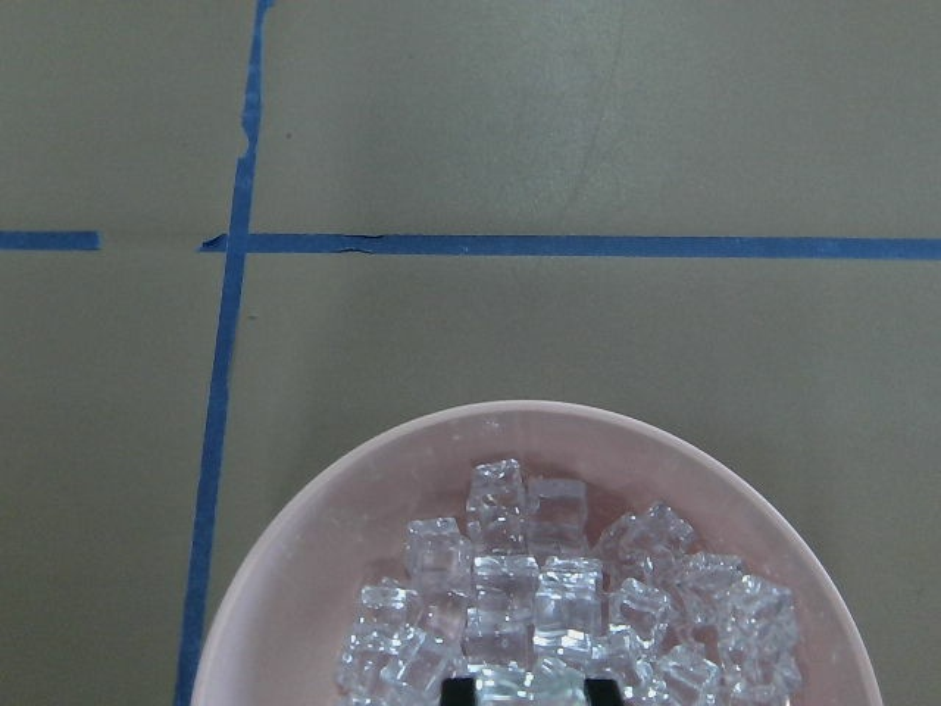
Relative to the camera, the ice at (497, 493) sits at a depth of 0.264m.
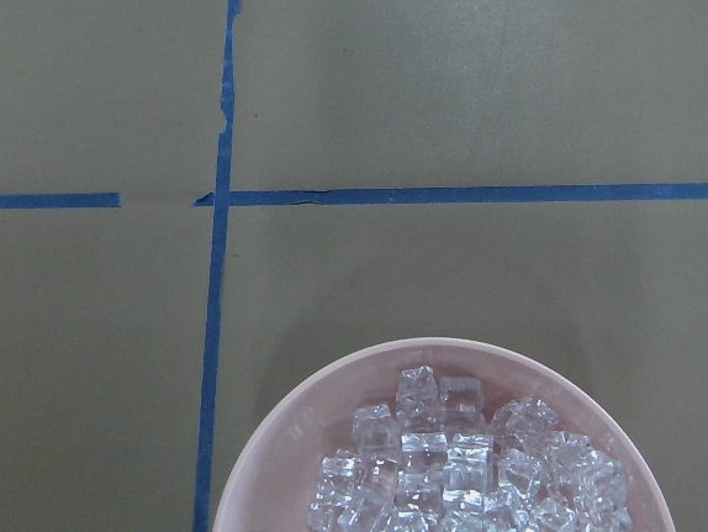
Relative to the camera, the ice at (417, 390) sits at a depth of 0.304m.
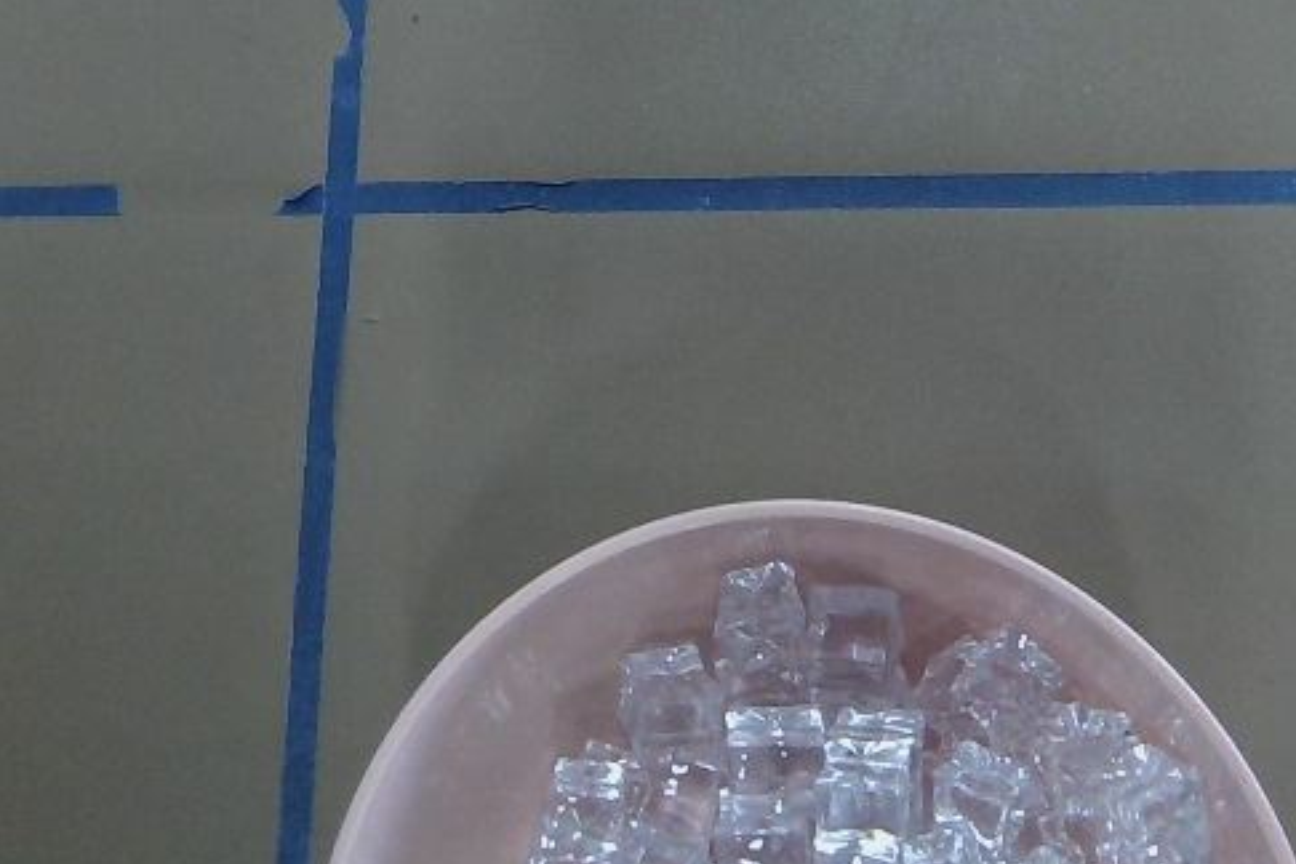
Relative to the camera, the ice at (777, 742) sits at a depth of 0.304m.
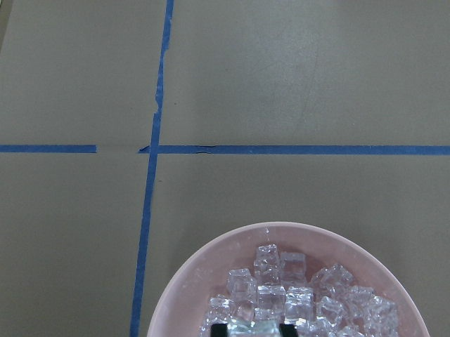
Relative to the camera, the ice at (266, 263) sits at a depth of 0.297m.
